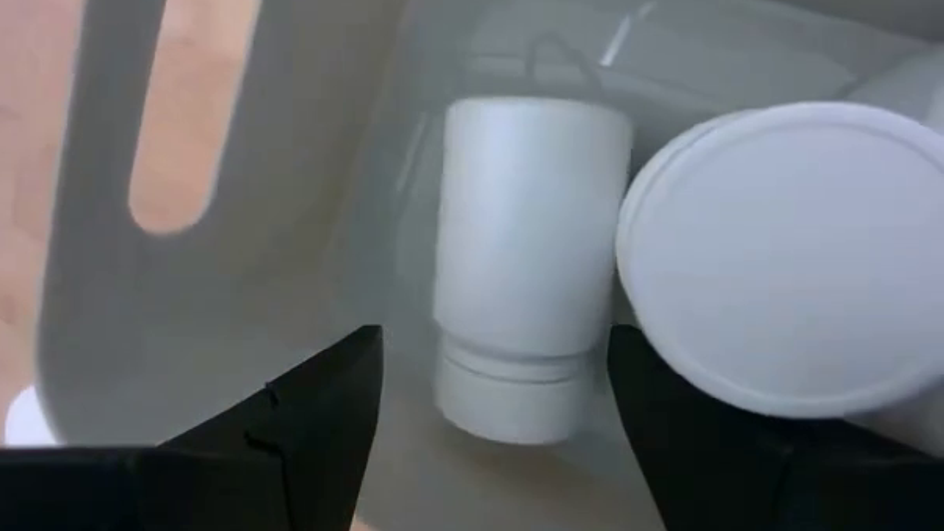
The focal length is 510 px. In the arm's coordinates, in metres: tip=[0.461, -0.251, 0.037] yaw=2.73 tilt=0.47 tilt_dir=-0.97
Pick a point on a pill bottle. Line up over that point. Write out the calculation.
Pill bottle: pixel (529, 271)
Spot straight below the gripper: (494, 342)
Gap right in the picture ≈ 0.012 m
Gap up in the picture ≈ 0.018 m
Picture right, in the arm's axes = (cos(yaw), sin(yaw)) = (cos(2.73), sin(2.73)) = (-0.916, 0.400)
Picture up, in the arm's axes = (-sin(yaw), cos(yaw)) = (-0.400, -0.916)
Move = gap right × picture right + gap up × picture up = 0.012 × (-0.916, 0.400) + 0.018 × (-0.400, -0.916) = (-0.018, -0.012) m
Goal = tip + move = (0.461, -0.251) + (-0.018, -0.012) = (0.443, -0.263) m
Length of the move = √((-0.018)² + (-0.012)²) = 0.022 m
Lined up before moving (within 0.02 m)? 0.022 ≥ 0.02, so no
